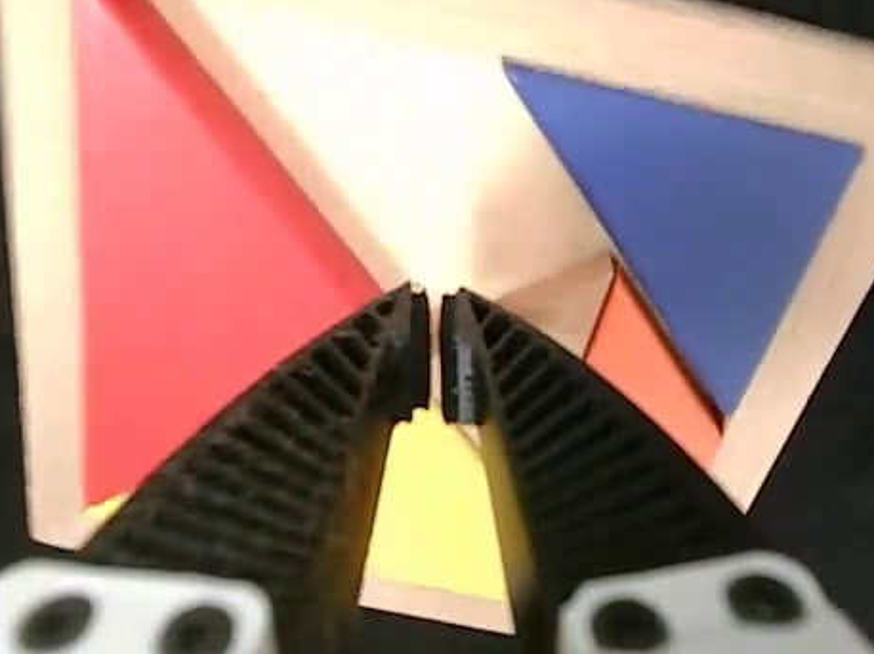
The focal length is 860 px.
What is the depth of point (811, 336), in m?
0.137
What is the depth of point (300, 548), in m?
0.084
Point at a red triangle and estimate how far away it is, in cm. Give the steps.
Position in the image: (216, 267)
Edges: (82, 232), (328, 226)
Size in pixels = sqrt((328 - 82)^2 + (232 - 226)^2) = 246 px
Actual size ≈ 3.7 cm
Depth = focal length * actual size / size in pixels = 860 * 3.7 / 246 = 12.9 cm
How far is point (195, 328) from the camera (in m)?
0.139
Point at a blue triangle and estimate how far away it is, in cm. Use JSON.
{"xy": [716, 203], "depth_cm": 12.7}
